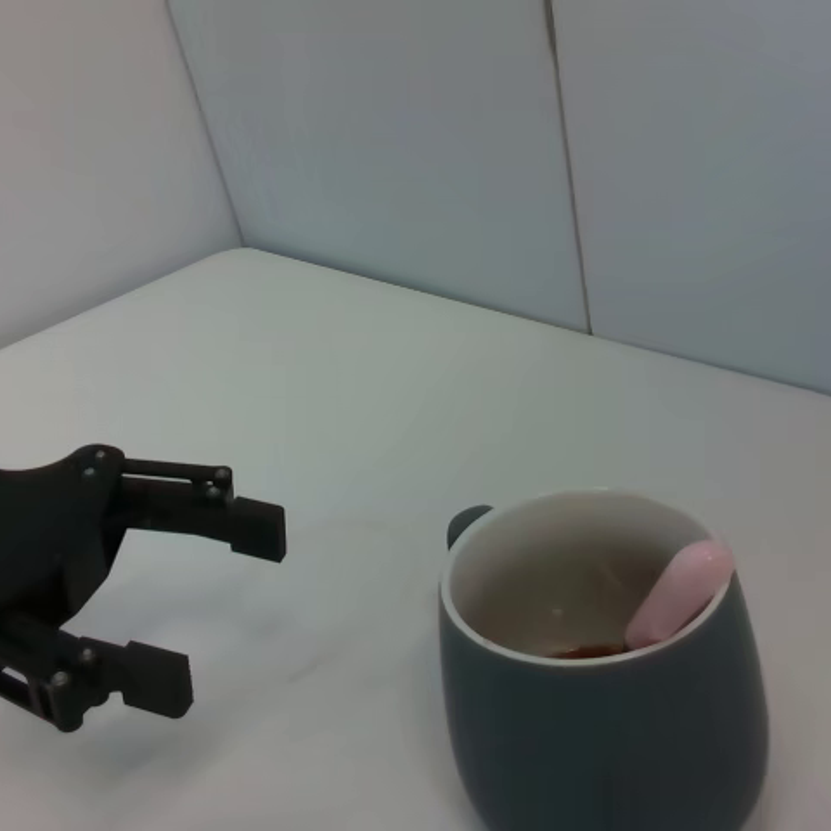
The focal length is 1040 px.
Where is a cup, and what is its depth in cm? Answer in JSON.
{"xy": [608, 691], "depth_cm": 25.9}
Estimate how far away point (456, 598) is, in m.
0.30
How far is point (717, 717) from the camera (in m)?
0.27
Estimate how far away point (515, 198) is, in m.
0.58
